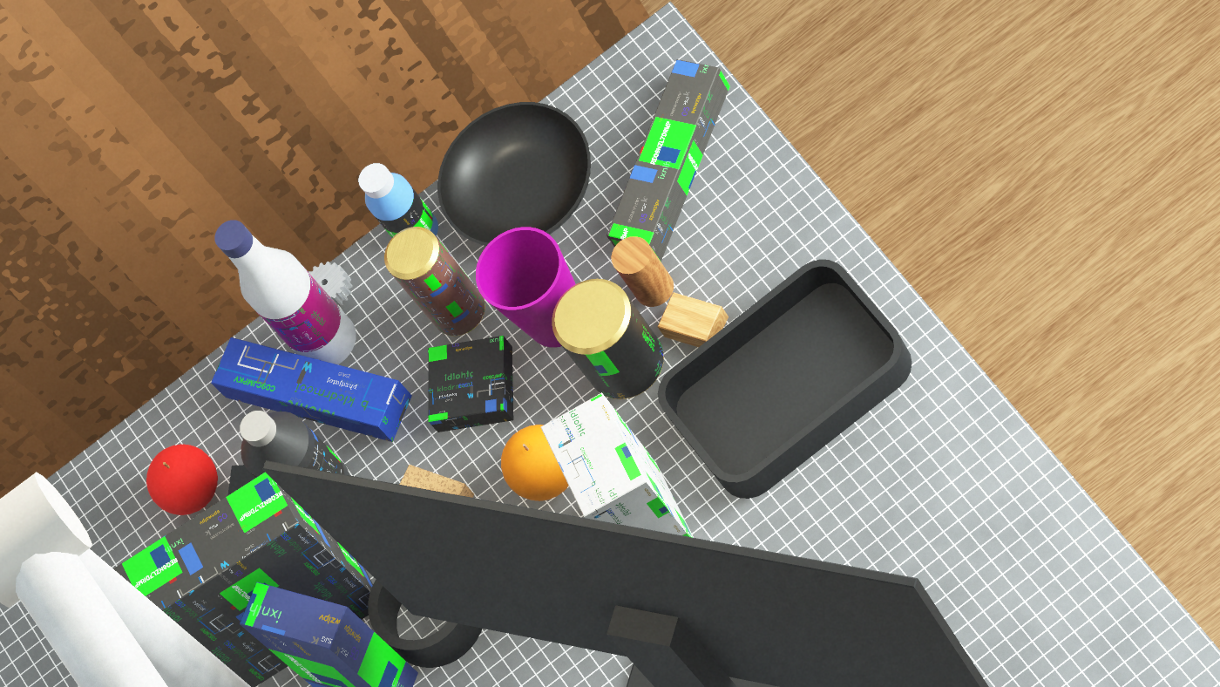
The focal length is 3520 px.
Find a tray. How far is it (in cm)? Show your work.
Position in the image: (784, 378)
Edges: (694, 449), (876, 306)
Apparent size = √((876 - 694)² + (449 - 306)²) = 231 px
Actual size ≈ 20.6 cm
Distance from the camera = focal length · actual size / apparent size = 3520 · 20.6 / 231 = 313.9 cm
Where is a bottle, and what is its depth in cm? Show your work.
Position in the image: (288, 296)
Edges: (259, 313), (306, 271)
Apparent size = √((306 - 259)² + (313 - 271)²) = 63 px
Actual size ≈ 5.8 cm
Distance from the camera = focal length · actual size / apparent size = 3520 · 5.8 / 63 = 324.1 cm
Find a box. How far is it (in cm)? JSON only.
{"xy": [230, 566], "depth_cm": 303.6}
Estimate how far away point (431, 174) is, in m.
3.855
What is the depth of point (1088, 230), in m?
3.993
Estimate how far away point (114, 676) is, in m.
2.515
